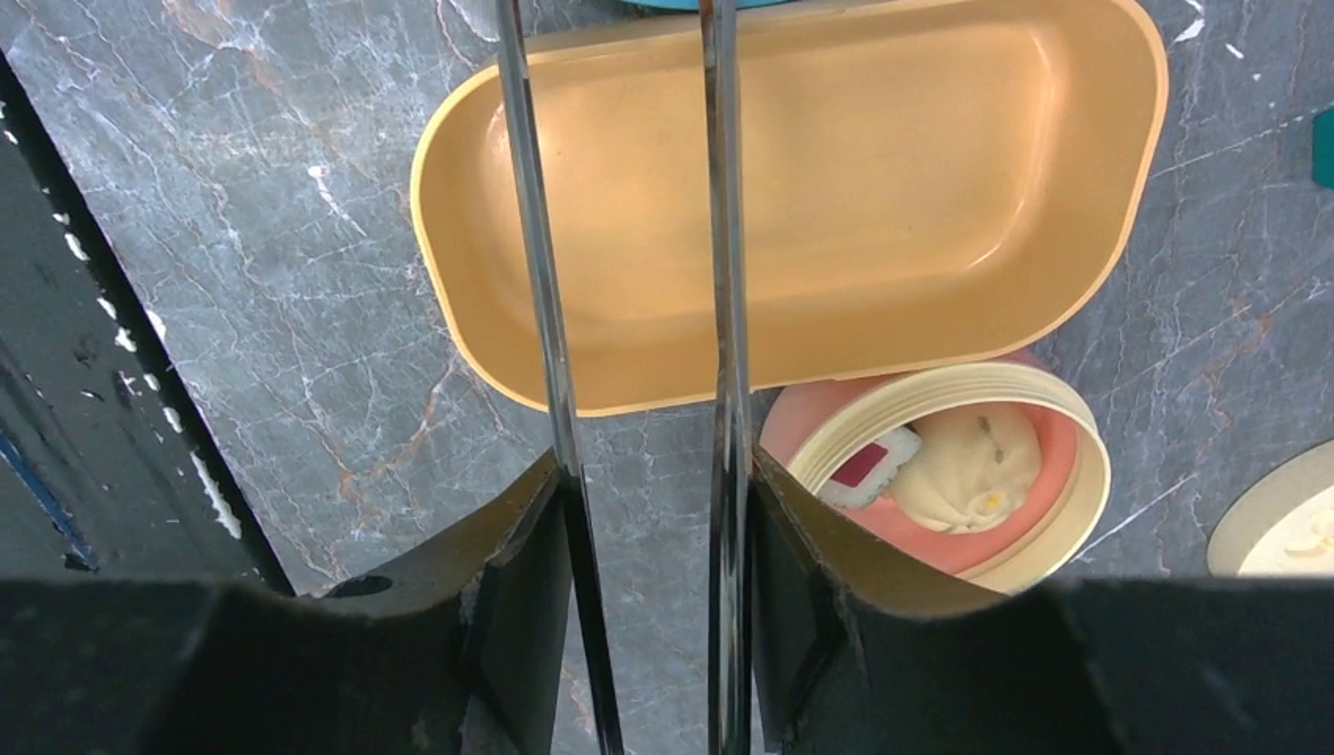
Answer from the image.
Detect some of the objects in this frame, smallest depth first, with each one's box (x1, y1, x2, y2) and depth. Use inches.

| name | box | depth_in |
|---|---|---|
| orange plastic tray | [412, 0, 1167, 415] | 8.4 |
| pink round container | [760, 351, 1081, 576] | 9.2 |
| cream stuffed toy | [887, 403, 1041, 533] | 9.6 |
| white round lid | [1208, 442, 1334, 577] | 12.1 |

